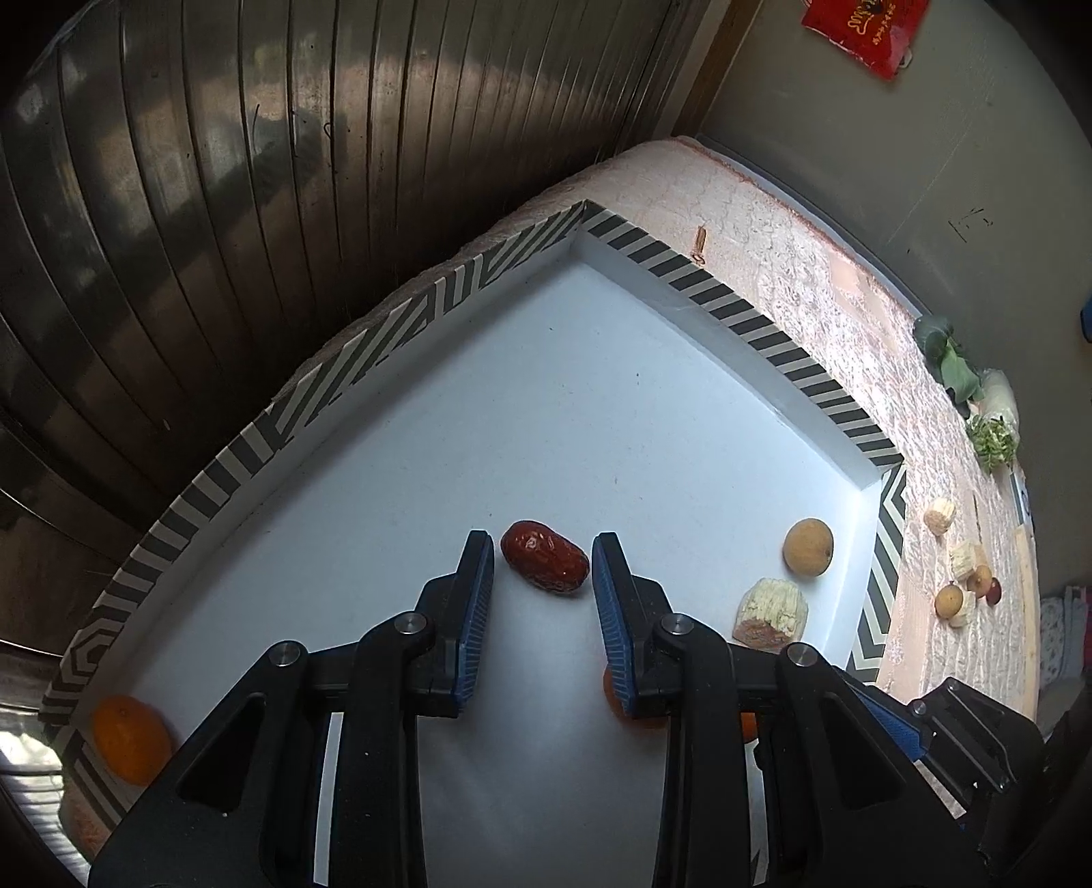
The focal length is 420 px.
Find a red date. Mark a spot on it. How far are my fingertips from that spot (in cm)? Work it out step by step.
Where the fingertips would meet: at (539, 556), depth ≈ 13.1 cm
Red date: at (544, 567), depth ≈ 12.2 cm
Forward = object depth − fingertip depth = 12.2 − 13.1 = -0.9 cm
Right of the fingertips ≈ 0.2 cm
Down from the fingertips ≈ 0.1 cm
Distance = √(forward² + right² + down²) = √((-0.9)² + 0.2² + 0.1²) = 0.9 cm
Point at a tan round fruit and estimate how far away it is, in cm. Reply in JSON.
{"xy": [808, 546], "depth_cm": 14.4}
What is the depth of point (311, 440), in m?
0.126
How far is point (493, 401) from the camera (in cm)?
16.1
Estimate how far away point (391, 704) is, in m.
0.059
